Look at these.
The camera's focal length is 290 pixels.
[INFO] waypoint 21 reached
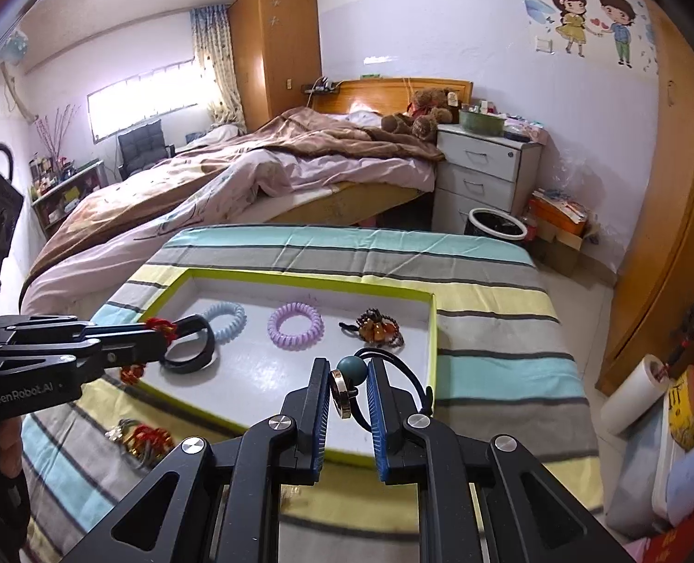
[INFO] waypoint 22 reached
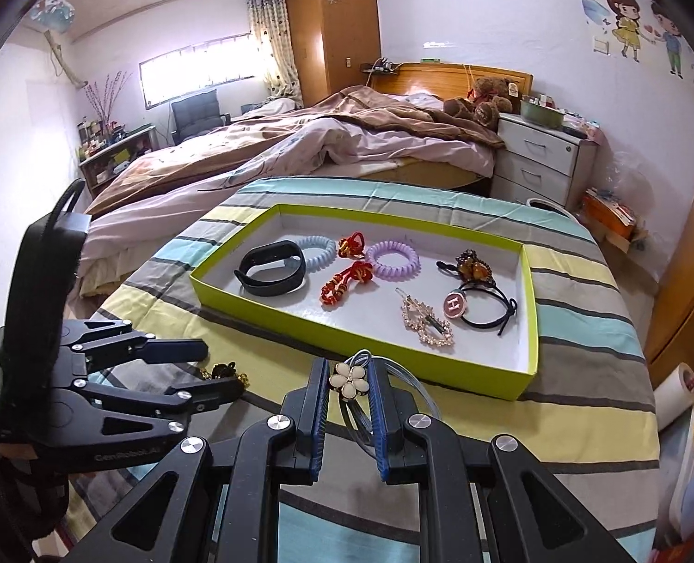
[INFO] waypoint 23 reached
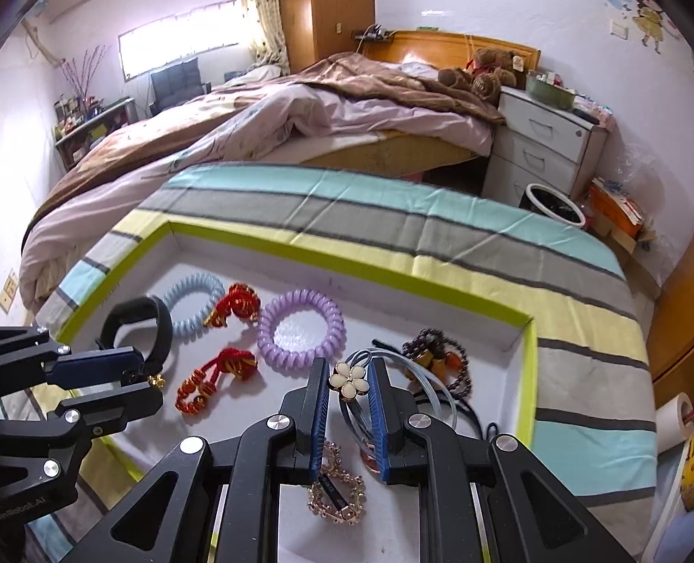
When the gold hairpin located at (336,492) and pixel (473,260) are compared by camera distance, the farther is pixel (473,260).
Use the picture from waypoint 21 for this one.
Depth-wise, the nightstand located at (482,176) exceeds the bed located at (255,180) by 10 inches.
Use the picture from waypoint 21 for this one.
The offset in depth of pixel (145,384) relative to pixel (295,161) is -29 inches.
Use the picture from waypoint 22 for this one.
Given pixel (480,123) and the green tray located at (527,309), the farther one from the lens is pixel (480,123).
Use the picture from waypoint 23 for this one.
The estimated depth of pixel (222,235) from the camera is 8 inches.
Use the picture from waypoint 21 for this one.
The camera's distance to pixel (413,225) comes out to 59 inches.
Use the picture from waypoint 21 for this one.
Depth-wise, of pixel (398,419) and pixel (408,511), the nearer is pixel (398,419).
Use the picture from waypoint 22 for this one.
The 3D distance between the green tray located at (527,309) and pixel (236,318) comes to 9 inches.
